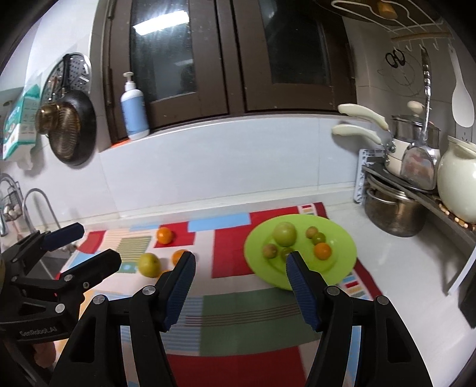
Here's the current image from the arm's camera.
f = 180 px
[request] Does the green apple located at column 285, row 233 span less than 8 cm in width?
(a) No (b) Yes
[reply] (b) Yes
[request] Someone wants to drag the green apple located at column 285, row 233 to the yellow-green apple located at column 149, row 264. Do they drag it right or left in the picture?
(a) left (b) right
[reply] (a) left
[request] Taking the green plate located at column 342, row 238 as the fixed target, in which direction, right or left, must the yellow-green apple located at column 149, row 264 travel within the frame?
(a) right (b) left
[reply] (a) right
